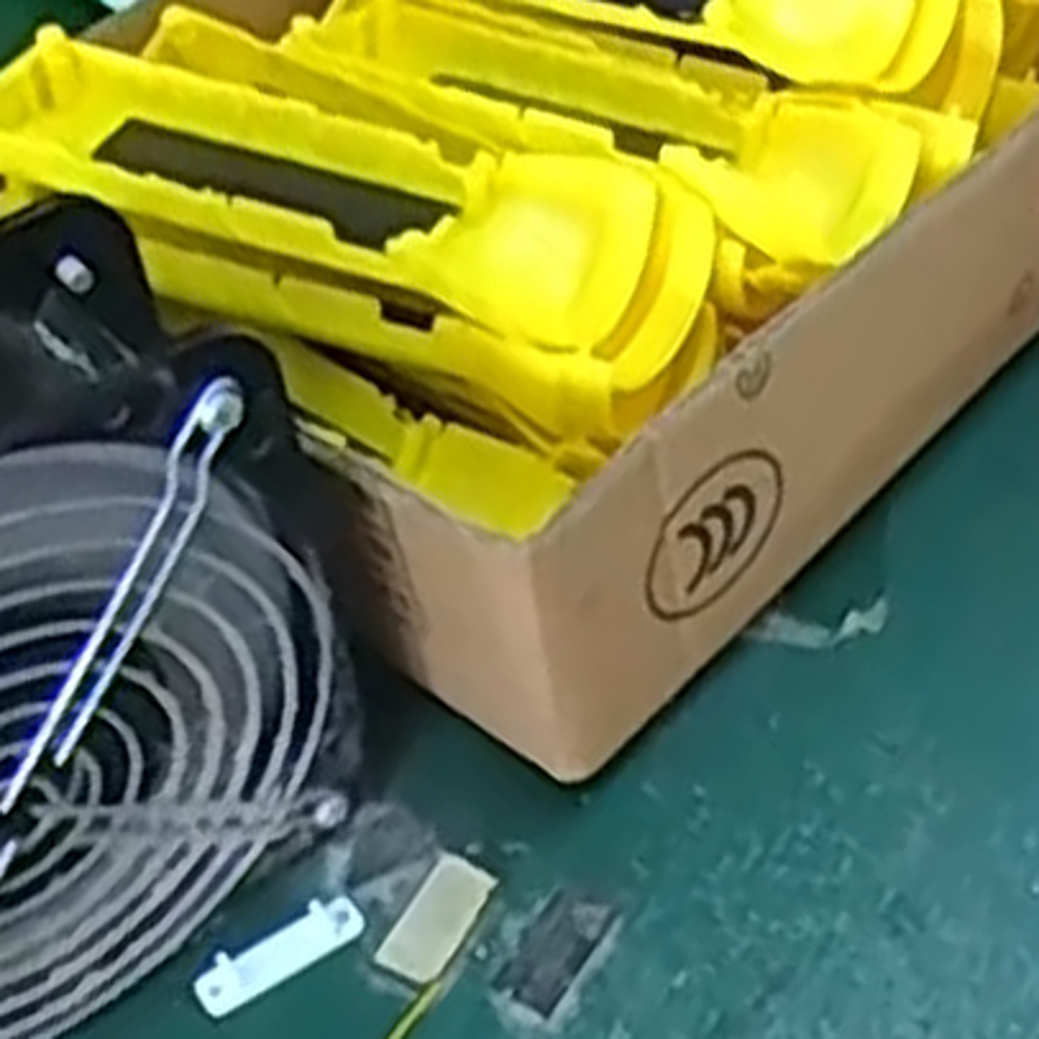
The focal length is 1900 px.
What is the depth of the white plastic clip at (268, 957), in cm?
40.8
